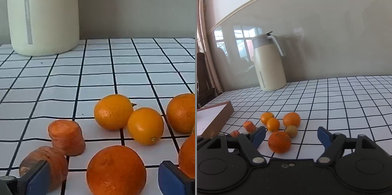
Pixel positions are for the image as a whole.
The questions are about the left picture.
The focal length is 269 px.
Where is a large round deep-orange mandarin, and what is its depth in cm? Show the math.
Position in the image: (116, 174)
Opposite edges: (85, 175), (146, 175)
Apparent size = 146 - 85 = 61 px
Real size ~ 3.9 cm
Depth = focal length * real size / apparent size = 269 * 3.9 / 61 = 17.2 cm
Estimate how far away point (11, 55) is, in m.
0.472
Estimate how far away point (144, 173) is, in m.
0.169
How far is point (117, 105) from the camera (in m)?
0.241
